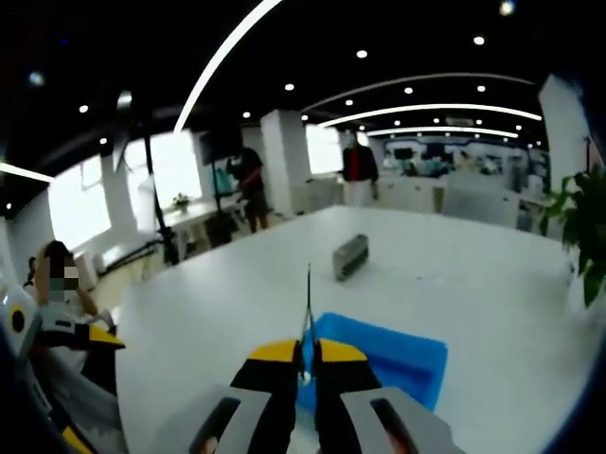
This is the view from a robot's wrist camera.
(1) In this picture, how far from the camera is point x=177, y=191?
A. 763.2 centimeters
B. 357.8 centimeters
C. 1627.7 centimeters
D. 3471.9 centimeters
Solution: B. 357.8 centimeters
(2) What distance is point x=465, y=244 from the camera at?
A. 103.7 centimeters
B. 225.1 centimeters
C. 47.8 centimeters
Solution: C. 47.8 centimeters
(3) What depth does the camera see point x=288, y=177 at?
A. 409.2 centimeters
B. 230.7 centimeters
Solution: A. 409.2 centimeters
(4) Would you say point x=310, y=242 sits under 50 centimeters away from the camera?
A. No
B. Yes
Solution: A. No
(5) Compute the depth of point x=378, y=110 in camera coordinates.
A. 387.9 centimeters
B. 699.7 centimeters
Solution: A. 387.9 centimeters
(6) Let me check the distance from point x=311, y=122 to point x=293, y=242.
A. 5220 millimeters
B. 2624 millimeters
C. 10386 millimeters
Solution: A. 5220 millimeters
